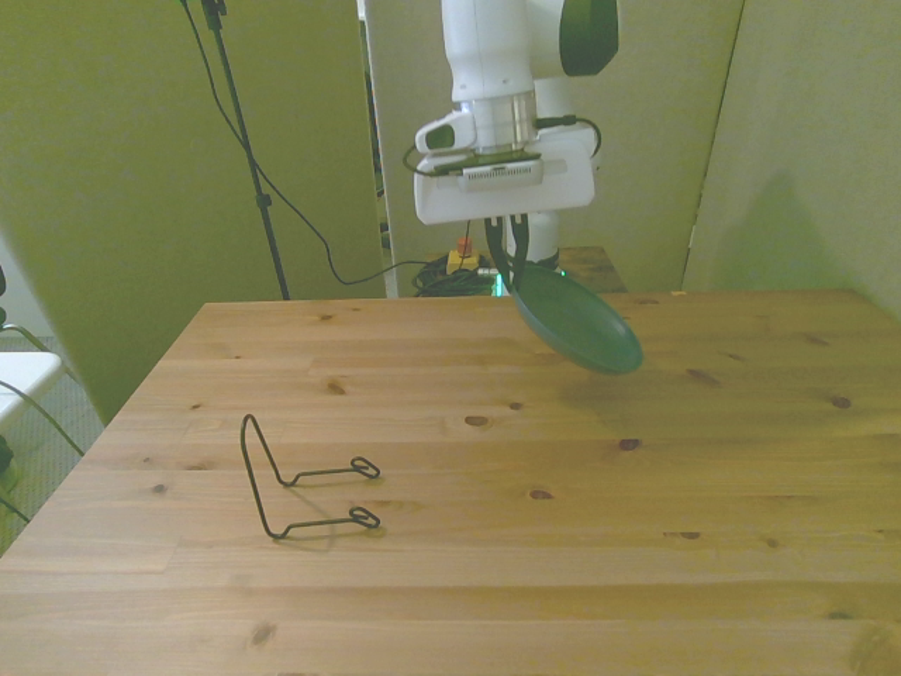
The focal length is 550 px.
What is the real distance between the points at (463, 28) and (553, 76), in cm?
14.5
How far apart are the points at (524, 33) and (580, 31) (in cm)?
7.4
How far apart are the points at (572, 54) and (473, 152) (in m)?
0.145
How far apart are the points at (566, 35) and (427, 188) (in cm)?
21.1
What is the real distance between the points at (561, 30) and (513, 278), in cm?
26.6
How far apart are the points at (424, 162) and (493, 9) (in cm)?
15.8
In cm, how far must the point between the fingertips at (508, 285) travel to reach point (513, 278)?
1.8
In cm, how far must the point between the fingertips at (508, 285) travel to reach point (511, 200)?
11.0
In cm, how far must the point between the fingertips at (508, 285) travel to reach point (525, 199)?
11.2
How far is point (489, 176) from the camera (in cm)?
60.5
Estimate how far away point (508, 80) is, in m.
0.540
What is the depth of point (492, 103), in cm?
54.5
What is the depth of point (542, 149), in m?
0.585
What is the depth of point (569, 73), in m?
0.611
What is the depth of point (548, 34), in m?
0.576
